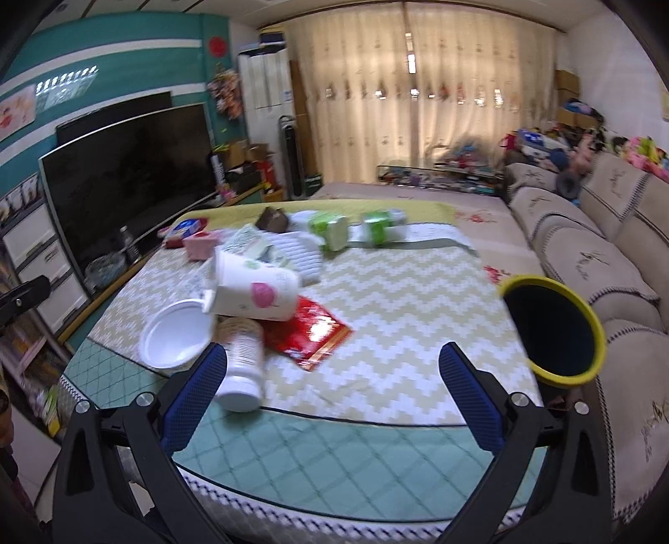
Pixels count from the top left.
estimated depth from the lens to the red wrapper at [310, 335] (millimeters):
248
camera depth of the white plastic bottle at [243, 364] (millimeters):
193
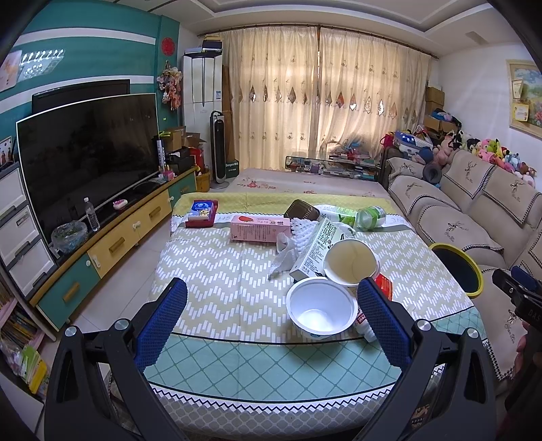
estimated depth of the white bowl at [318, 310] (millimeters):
292
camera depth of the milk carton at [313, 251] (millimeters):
312
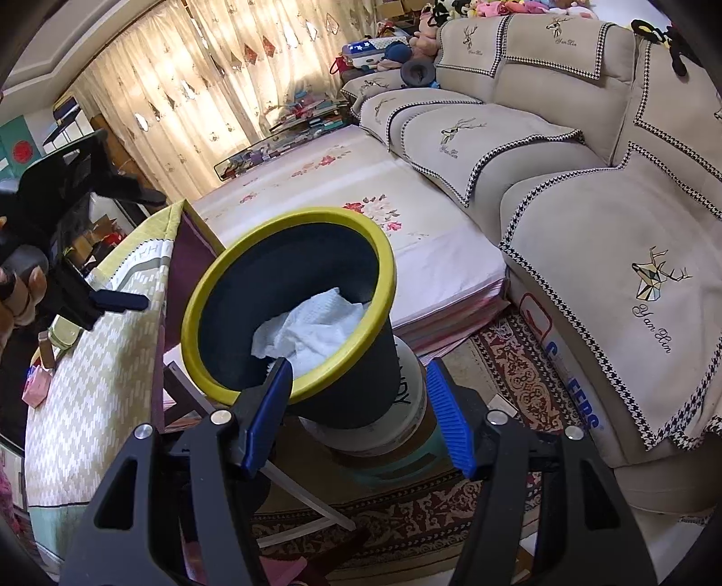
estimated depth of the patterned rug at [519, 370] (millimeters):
722
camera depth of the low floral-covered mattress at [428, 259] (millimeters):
840
